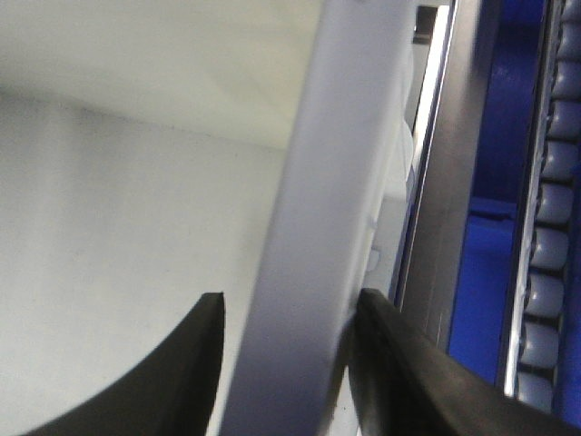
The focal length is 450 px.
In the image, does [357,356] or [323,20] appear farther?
[357,356]

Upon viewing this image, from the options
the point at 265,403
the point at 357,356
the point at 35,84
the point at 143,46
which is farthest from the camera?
the point at 35,84

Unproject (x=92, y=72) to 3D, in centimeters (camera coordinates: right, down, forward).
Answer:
(-10.5, -7.0, 23.8)

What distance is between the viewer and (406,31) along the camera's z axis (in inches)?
3.19

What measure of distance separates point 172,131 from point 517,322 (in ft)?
0.941

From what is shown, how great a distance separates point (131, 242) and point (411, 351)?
0.904 feet

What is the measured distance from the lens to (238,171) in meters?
0.315

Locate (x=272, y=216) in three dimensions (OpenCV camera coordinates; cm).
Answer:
(-0.4, 0.3, 8.7)

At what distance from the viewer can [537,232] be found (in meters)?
0.339

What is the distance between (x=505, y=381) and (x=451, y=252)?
10.1 centimetres

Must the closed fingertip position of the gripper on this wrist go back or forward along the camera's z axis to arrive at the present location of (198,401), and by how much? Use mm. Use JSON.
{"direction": "back", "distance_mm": 33}

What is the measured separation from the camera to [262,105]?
8.42 inches

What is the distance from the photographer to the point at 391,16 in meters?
0.081

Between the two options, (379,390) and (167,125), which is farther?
(167,125)

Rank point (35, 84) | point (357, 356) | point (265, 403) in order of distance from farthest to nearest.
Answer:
1. point (35, 84)
2. point (357, 356)
3. point (265, 403)

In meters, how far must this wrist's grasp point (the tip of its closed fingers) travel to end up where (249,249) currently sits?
0.190

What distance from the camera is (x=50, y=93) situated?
0.312 metres

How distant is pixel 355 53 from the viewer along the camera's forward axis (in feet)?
0.266

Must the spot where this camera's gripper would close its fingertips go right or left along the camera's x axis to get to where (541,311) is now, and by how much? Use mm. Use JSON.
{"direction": "right", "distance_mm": 178}

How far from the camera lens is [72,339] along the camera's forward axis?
31.9 centimetres

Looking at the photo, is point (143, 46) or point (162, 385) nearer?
point (162, 385)

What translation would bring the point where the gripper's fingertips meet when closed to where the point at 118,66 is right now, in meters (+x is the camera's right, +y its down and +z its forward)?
(-0.082, -0.095, 0.092)

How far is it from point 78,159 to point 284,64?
0.795ft

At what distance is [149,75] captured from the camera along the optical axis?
0.215 meters

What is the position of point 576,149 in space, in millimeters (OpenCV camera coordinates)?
(225, -43, 354)

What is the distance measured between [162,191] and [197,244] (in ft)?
0.157

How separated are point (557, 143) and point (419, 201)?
0.430ft
